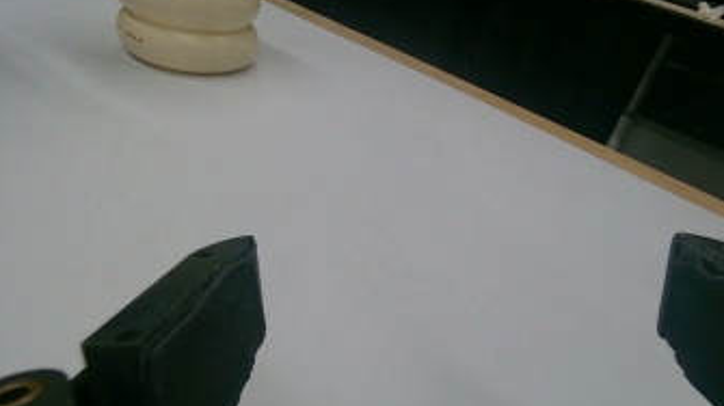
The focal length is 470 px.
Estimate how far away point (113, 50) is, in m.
0.36
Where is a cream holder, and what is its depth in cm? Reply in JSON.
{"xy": [186, 16], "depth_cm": 33.2}
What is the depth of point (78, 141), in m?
0.26
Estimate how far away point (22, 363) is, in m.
0.15
